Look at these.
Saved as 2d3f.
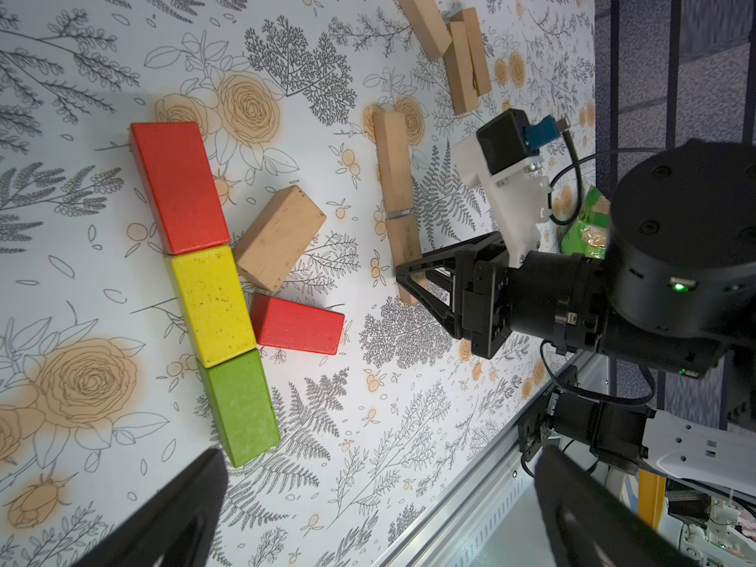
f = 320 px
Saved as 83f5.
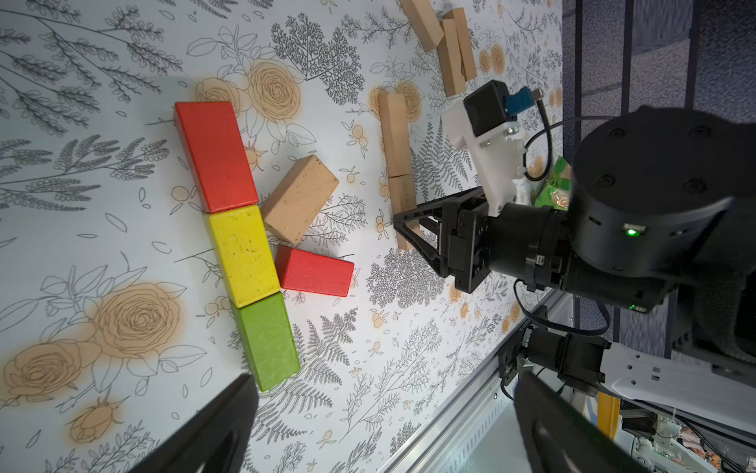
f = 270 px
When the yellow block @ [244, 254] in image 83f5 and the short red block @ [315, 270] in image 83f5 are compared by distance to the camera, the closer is the yellow block.
